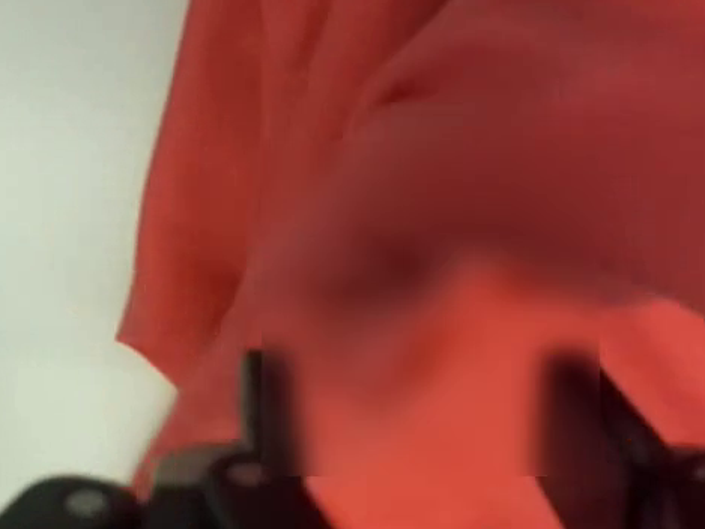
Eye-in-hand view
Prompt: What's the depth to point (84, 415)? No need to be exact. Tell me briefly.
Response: The camera sees point (84, 415) at a depth of 29 cm.

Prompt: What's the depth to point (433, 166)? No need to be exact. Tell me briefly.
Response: The camera sees point (433, 166) at a depth of 16 cm.

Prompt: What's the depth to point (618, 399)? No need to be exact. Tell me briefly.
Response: The camera sees point (618, 399) at a depth of 15 cm.

